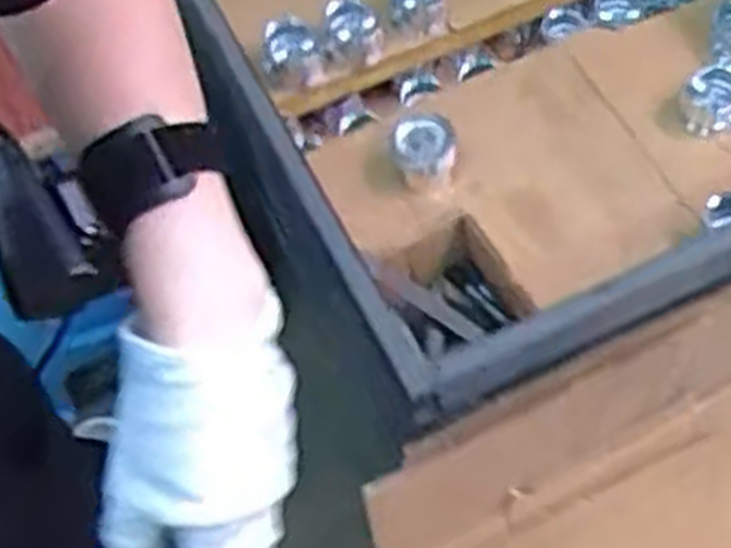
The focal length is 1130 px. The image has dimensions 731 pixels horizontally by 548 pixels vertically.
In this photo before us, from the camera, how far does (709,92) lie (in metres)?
1.270

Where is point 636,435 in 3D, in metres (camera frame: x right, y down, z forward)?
(0.255, 0.152, 1.044)

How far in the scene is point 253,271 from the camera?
47.8cm

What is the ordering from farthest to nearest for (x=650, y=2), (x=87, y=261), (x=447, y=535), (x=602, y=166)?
(x=650, y=2)
(x=602, y=166)
(x=447, y=535)
(x=87, y=261)

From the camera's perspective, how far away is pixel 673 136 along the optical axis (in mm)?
1272

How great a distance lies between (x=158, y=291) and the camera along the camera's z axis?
0.457 meters

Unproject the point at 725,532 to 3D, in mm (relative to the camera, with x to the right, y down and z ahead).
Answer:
(402, 289, 1233)

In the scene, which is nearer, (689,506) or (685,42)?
(689,506)

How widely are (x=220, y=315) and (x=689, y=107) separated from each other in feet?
3.082

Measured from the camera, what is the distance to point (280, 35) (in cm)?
133.3

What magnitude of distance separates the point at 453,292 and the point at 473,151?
0.228m

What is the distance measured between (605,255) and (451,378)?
1.366 feet

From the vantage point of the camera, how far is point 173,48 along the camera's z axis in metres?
0.474

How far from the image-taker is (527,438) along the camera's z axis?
0.965 m

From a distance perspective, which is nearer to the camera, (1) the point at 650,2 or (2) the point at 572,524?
(2) the point at 572,524

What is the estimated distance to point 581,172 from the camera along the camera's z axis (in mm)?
1283

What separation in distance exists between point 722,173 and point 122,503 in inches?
35.64

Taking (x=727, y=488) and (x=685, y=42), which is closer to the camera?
(x=727, y=488)

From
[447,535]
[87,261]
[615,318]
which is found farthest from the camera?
[447,535]

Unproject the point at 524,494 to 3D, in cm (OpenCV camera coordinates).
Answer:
(14.6, 20.4, 103.3)

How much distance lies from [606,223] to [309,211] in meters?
0.428

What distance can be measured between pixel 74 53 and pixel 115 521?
199mm

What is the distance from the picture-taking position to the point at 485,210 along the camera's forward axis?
1.263 metres
